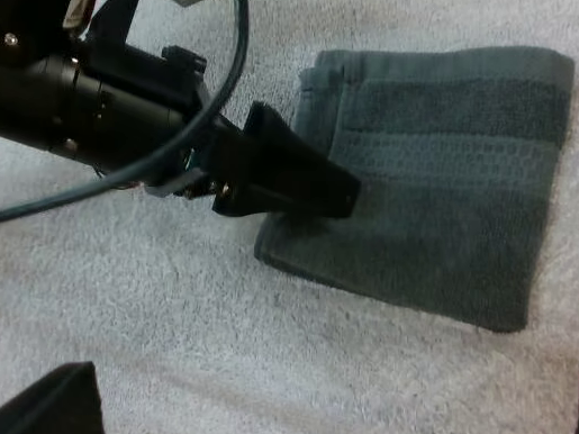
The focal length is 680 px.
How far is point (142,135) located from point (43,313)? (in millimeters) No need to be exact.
243
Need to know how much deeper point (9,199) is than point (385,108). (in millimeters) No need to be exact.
108
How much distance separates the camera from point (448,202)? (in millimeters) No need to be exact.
382
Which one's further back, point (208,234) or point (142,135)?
point (208,234)
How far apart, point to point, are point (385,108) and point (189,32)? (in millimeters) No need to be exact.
163
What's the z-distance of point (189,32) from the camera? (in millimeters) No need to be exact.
490
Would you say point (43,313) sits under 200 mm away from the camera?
No
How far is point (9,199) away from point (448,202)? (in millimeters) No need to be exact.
329
